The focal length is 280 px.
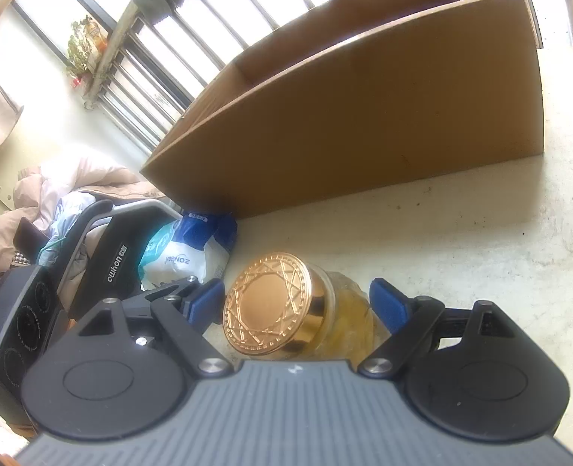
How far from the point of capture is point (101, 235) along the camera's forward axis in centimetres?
54.8

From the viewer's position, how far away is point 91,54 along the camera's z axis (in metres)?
0.922

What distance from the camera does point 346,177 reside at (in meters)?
0.231

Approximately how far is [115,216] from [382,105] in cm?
61.7

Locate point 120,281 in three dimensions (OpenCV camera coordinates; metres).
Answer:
(-0.394, 0.119, 0.575)

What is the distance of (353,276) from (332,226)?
5.7cm

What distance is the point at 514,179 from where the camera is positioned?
0.150 m

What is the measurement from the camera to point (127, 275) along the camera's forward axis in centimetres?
58.9

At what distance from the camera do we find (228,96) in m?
0.435

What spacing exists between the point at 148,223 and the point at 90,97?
1.247 metres

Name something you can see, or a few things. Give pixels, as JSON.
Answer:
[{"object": "jar", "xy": [346, 318]}]

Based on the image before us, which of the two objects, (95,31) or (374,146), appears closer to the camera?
(374,146)

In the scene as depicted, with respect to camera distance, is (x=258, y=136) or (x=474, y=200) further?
(x=258, y=136)

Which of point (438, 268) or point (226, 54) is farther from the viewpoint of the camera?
point (226, 54)

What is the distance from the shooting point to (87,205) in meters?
0.549

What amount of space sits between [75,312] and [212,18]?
891mm

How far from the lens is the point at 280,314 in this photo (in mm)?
110

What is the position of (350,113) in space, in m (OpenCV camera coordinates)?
(0.043, -0.081, 0.174)
